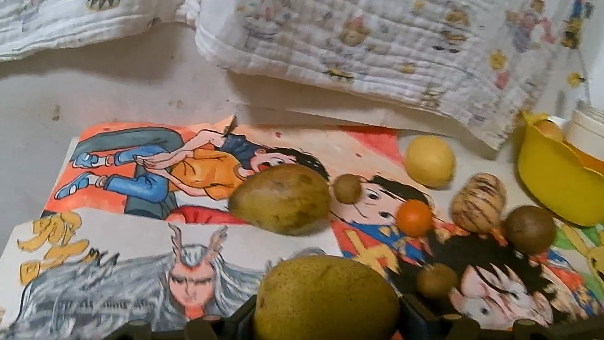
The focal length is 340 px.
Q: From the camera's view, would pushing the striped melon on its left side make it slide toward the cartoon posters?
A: No.
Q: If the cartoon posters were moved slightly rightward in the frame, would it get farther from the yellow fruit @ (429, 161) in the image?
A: No.
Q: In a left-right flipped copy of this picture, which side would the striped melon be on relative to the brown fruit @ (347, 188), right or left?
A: Left.
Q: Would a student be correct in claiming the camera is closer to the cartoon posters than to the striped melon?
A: Yes.
